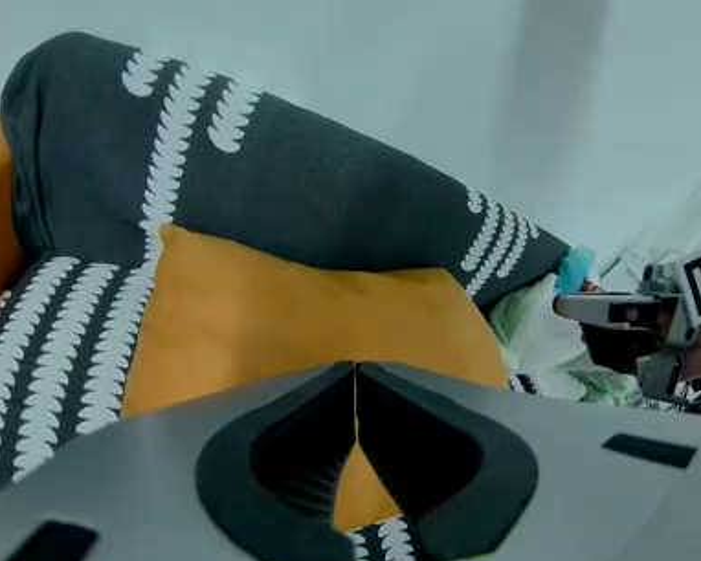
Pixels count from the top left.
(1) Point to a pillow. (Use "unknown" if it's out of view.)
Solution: (296,314)
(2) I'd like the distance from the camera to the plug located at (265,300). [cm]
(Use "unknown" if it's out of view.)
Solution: unknown
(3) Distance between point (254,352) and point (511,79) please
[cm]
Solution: About 56.5 cm
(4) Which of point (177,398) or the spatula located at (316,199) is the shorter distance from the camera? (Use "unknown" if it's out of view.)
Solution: unknown
